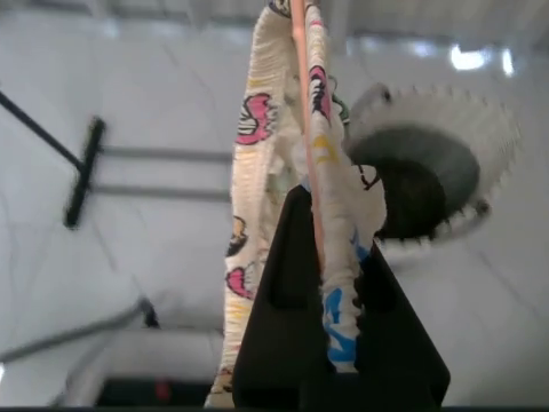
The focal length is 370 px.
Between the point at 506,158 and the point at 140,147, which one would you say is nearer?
the point at 506,158

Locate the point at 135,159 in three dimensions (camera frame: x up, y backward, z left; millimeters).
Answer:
(160, -1281, 479)

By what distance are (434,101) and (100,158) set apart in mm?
1072

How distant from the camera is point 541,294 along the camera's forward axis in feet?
3.537

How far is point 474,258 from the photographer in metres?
1.123

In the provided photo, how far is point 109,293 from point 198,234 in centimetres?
31.8

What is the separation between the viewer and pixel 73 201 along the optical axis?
1204 millimetres

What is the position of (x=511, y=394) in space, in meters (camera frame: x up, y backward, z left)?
(-0.522, -0.995, -0.658)

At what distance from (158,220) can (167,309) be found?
28.6 centimetres

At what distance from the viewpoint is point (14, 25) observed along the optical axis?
1511mm

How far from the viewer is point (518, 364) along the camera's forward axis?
102.0 centimetres

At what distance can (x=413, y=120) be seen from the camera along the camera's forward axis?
91.6 cm

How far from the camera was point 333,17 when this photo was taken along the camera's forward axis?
4.175ft

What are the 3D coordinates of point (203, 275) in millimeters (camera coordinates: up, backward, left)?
(-211, -1137, 219)

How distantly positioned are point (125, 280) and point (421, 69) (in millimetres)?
1275

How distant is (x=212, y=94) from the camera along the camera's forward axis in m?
1.364

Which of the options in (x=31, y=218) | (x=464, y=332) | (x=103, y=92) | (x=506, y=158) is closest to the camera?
(x=506, y=158)

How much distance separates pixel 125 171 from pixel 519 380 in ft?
4.489

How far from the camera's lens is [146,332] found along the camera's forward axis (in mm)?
842

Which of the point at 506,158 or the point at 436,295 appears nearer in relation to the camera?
the point at 506,158

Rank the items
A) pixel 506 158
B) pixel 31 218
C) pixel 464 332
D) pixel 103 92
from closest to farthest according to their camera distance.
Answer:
pixel 506 158 → pixel 464 332 → pixel 31 218 → pixel 103 92

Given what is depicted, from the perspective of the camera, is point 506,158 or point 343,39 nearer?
point 506,158
